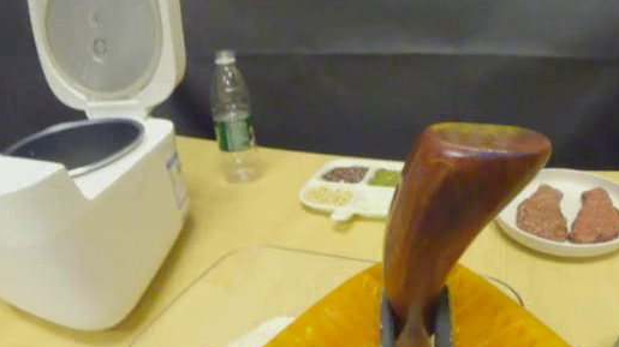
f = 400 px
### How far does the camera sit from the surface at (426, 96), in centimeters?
The depth is 68.6 cm.

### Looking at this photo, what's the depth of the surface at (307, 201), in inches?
It's about 20.6 in away.

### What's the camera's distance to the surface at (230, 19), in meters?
Estimated at 0.738 m.

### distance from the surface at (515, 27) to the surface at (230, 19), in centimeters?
About 57.0 cm, straight-line.

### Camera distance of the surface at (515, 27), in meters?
The depth is 0.561 m.

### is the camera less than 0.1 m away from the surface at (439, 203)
Yes

